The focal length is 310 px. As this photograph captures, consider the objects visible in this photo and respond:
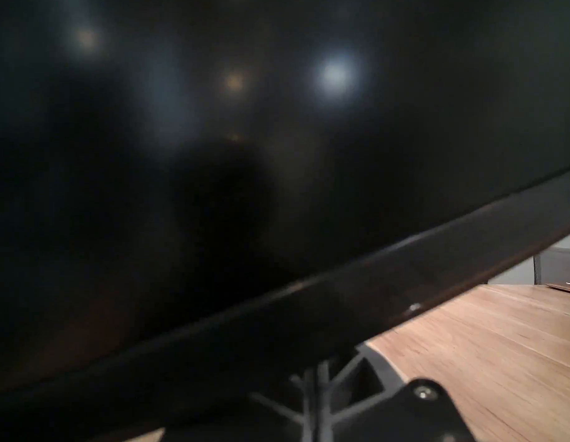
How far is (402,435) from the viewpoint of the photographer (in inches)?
2.22

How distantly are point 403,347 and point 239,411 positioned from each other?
0.296m

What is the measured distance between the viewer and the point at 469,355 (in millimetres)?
289

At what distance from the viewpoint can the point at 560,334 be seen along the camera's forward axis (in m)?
0.354

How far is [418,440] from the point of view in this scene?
5.4 cm

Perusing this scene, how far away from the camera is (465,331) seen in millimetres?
365

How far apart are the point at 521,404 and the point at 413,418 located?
0.747 ft

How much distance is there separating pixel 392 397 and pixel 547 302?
74.8cm

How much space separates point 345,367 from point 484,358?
0.293m

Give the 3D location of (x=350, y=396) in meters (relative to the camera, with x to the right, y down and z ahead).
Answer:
(0.019, 0.052, 0.083)

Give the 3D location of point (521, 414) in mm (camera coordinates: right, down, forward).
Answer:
(176, 144, 179)

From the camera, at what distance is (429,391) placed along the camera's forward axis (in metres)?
0.068

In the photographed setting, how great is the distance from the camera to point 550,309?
496mm

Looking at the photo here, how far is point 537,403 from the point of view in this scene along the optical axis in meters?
0.189

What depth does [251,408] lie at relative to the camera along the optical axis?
0.070 m

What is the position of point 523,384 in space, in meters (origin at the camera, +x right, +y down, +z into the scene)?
(0.217, 0.147, 0.223)
